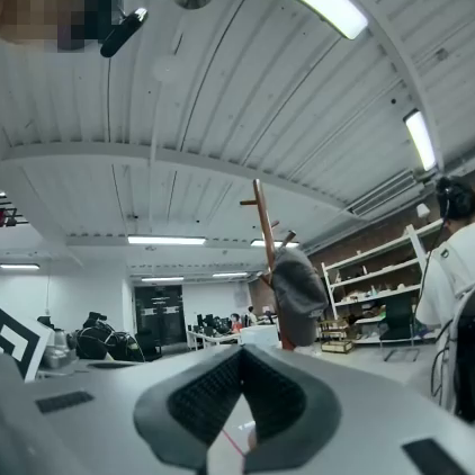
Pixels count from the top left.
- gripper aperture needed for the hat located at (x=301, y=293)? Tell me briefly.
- The estimated width of the hat located at (x=301, y=293) is 12.0 centimetres.
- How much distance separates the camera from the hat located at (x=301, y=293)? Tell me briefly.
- The depth of the hat located at (x=301, y=293) is 40.4 centimetres.
